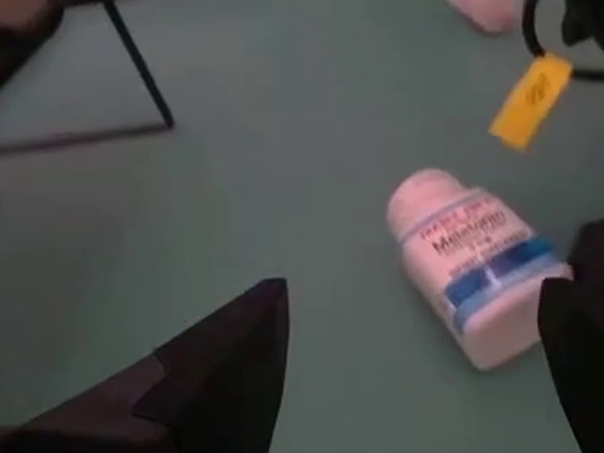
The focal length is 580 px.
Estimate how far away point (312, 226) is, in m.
0.31
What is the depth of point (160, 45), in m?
0.52
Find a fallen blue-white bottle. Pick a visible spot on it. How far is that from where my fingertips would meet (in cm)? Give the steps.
Where the fingertips would meet: pixel (417, 307), depth ≈ 11.0 cm
Fallen blue-white bottle: pixel (475, 265), depth ≈ 22.4 cm
Forward = object depth - fingertip depth = 22.4 - 11.0 = 11.4 cm
Right of the fingertips ≈ 3.3 cm
Down from the fingertips ≈ 0.4 cm
Distance = sqrt(forward^2 + right^2 + down^2) = sqrt(11.4^2 + 3.3^2 + 0.4^2) = 11.9 cm
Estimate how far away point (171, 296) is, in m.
0.30
